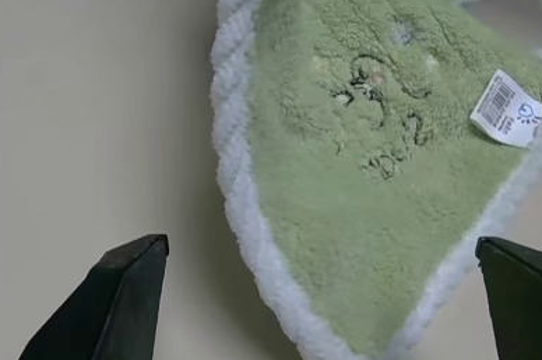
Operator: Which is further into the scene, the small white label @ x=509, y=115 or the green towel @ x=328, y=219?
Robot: small white label
